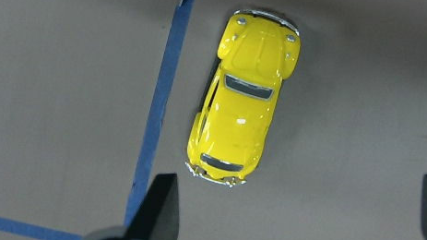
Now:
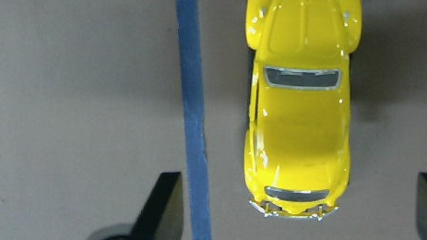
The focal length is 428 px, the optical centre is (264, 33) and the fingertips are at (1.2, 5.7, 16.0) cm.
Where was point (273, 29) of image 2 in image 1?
[238, 50]
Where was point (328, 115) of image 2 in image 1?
[257, 117]
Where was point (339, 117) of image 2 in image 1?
[264, 120]
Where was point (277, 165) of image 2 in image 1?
[213, 141]
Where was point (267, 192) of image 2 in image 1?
[201, 157]
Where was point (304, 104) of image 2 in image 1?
[244, 105]
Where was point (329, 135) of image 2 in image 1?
[254, 130]
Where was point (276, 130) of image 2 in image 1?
[220, 118]
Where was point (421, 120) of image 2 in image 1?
[316, 136]
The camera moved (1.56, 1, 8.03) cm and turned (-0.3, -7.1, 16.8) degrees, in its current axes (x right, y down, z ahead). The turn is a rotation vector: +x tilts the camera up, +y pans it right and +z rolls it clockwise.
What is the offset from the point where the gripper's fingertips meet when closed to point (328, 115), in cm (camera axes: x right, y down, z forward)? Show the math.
Same point in image 1: (257, 117)
Lens distortion: small
Without the rotation = (257, 117) rotated by (0.3, 7.1, -16.8) degrees = (334, 106)
Shift in y = 106 - 115 = -9 px, too small to triangulate
Depth by eye ≈ 16.4 cm
Right of the camera = (x - centre x) * depth / focal length = (328 - 264) * 16.4 / 428 = 2.5 cm
Down from the camera = (y - centre y) * depth / focal length = (115 - 33) * 16.4 / 428 = 3.1 cm
From the fingertips = (right, down, depth) - fingertips = (2.5, 3.1, 16.4) - (1.2, 5.7, 16.0) = (1.3, -2.6, 0.4) cm
Between the fingers? no
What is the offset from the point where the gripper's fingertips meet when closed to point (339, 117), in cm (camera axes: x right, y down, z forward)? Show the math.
Same point in image 1: (264, 120)
Lens distortion: small
Without the rotation = (264, 120) rotated by (0.3, 7.1, -16.8) degrees = (342, 107)
Shift in y = 107 - 117 = -10 px
Pixels from centre = 107 - 33 = 74 px
Depth = (focal length * move down - pixels from centre * move ahead) / shift = (428 * 1 - 74 * 8.03) / (-10) = (428 - 594.22) / (-10) = -166.22 / (-10) = 16.6 cm
Right of the camera = (x - centre x) * depth / focal length = (339 - 264) * 16.6 / 428 = 2.9 cm
Down from the camera = (y - centre y) * depth / focal length = (117 - 33) * 16.6 / 428 = 3.3 cm
From the fingertips = (right, down, depth) - fingertips = (2.9, 3.3, 16.6) - (1.2, 5.7, 16.0) = (1.7, -2.4, 0.6) cm
Between the fingers? no
